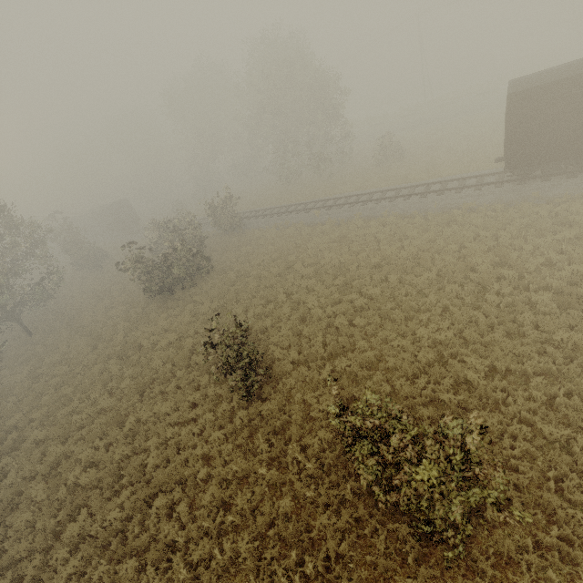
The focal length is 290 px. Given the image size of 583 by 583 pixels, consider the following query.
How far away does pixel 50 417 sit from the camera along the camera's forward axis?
14938 millimetres

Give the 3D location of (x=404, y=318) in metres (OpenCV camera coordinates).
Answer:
(4.74, 1.12, 12.20)

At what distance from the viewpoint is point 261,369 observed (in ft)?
37.7

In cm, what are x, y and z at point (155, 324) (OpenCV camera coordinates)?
(-901, 220, 1928)

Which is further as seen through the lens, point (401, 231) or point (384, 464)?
point (401, 231)

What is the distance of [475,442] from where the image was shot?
4.01 m

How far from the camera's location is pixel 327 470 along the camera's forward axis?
8.45 meters

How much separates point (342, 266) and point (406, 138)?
27.0m

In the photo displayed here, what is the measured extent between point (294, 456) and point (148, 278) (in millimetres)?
15780

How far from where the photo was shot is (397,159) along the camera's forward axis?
95.1 ft

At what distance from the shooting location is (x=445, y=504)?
4.54 meters

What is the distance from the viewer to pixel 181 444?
36.0 feet

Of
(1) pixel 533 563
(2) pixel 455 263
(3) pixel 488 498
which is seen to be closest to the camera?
(3) pixel 488 498

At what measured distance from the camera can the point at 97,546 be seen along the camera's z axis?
8562mm

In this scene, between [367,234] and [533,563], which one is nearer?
[533,563]

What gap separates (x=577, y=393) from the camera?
780cm

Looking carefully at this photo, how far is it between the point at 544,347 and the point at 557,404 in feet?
6.89

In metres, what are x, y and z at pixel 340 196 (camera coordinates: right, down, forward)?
(4.35, -8.51, 26.05)

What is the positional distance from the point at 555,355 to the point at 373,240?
11041 mm

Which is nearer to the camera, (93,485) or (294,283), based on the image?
(93,485)

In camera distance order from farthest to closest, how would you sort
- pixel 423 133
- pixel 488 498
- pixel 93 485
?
pixel 423 133
pixel 93 485
pixel 488 498
